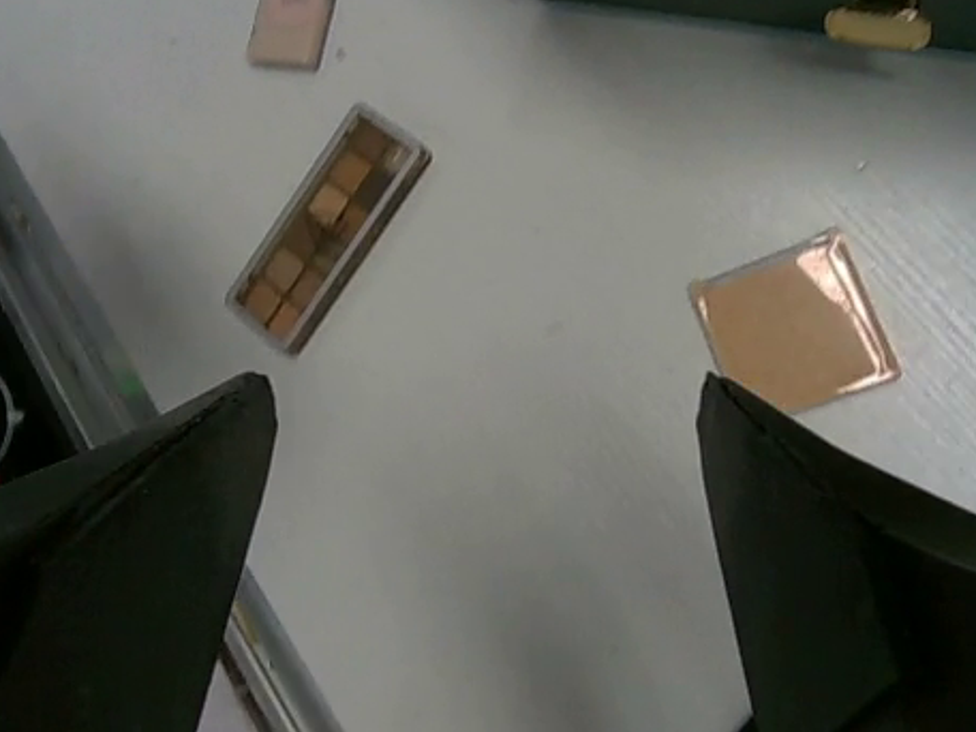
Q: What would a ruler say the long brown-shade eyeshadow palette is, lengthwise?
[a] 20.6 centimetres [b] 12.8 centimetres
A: b
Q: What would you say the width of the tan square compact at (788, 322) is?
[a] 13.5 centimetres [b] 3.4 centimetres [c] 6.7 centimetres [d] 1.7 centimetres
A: c
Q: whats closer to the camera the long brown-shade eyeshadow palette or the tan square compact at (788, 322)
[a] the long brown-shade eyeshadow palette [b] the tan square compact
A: b
